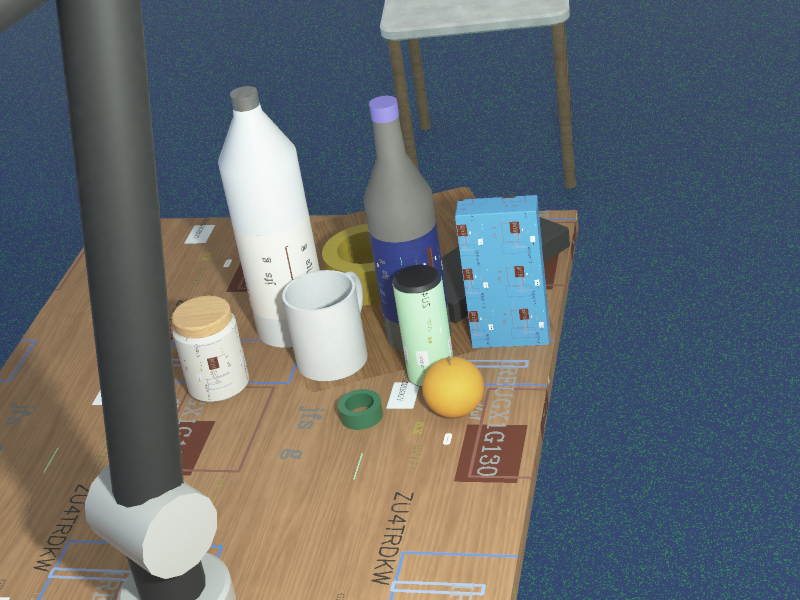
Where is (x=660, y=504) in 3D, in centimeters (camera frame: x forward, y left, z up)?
(259.7, -46.4, -36.4)

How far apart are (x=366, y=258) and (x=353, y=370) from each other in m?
0.230

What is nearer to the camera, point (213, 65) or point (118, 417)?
point (118, 417)

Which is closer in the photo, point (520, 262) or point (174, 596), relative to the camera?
point (174, 596)

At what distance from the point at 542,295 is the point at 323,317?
0.798 ft

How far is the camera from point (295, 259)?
166.2 centimetres

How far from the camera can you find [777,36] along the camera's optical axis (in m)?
4.120

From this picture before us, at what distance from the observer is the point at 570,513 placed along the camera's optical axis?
2609mm

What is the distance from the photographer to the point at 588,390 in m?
2.897

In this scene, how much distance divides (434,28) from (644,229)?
2.196ft

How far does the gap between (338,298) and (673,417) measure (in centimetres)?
127.9

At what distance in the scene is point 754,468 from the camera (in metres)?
2.642

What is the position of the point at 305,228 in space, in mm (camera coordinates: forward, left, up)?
(1661, 108, 81)

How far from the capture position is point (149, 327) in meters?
1.198

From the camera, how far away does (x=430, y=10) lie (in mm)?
3428

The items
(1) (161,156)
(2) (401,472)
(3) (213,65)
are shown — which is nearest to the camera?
(2) (401,472)

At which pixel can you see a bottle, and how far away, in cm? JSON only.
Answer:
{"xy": [398, 213], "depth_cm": 157.3}

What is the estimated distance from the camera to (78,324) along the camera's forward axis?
5.988ft
